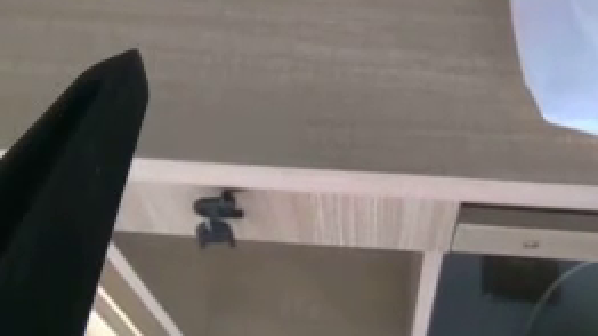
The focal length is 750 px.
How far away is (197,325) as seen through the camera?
93.3 cm

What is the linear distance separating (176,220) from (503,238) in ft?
0.71

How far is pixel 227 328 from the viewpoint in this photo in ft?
3.18

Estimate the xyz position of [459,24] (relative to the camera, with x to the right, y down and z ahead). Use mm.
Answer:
(98, -88, 459)

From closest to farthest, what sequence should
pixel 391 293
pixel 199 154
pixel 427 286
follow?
pixel 199 154, pixel 427 286, pixel 391 293

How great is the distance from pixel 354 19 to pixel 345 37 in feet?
0.05

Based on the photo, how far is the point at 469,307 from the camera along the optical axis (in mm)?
1069

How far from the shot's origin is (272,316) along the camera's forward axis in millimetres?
973

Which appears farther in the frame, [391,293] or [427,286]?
[391,293]

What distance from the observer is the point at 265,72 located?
0.45m

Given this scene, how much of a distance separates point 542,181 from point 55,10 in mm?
311

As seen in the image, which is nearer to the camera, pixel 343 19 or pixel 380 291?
pixel 343 19

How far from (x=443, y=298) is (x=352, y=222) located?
2.015 ft

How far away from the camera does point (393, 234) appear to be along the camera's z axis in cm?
51.8

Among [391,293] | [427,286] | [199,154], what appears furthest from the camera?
[391,293]

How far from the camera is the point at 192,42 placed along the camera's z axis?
462 mm

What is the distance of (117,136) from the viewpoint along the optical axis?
0.395ft

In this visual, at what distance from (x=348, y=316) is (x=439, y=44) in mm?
579

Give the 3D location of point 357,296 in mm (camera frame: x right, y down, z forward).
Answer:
(72, 162, 981)

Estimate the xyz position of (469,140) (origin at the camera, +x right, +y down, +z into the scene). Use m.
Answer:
(0.093, -0.015, 0.418)

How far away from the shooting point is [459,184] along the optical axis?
16.10 inches

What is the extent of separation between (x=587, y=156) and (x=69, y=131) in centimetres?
35.4
